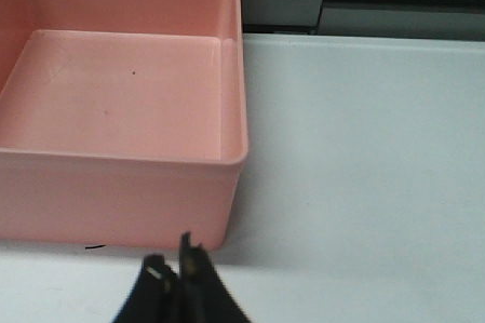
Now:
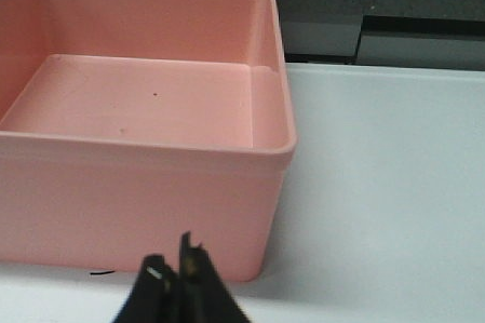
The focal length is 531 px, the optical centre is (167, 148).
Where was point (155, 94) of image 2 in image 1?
[133, 72]
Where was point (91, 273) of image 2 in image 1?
[86, 247]
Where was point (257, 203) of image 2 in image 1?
[218, 197]
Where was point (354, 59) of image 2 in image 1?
[316, 29]
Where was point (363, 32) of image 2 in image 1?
[324, 5]
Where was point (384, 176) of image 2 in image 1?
[331, 150]
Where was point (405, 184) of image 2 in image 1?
[348, 157]
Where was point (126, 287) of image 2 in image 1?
[115, 259]
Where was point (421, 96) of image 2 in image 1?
[372, 68]
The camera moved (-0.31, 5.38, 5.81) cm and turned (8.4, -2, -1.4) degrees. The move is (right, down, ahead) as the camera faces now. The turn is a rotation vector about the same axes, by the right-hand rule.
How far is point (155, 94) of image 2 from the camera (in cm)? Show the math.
Match in image 1: (133, 72)
Lens distortion: small
Corrected for the turn = (133, 72) rotated by (-8.4, 2, 1.4) degrees = (153, 150)
Shift in y = 150 - 94 = 56 px
Pixels from centre = 150 - 148 = 2 px
Depth = (focal length × move down - pixels from centre × move ahead) / shift = (531 × 5.38 - 2 × 5.81) / 56 = (2856.78 - 11.62) / 56 = 2845.16 / 56 = 50.8 cm
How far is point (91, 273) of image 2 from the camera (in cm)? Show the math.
Match in image 1: (86, 247)
Lens distortion: small
Corrected for the turn = (86, 247) rotated by (-8.4, 2, 1.4) degrees = (99, 328)
Shift in y = 328 - 273 = 55 px
Pixels from centre = 328 - 148 = 180 px
Depth = (focal length × move down - pixels from centre × move ahead) / shift = (531 × 5.38 - 180 × 5.81) / 55 = (2856.78 - 1045.8) / 55 = 1810.98 / 55 = 32.9 cm
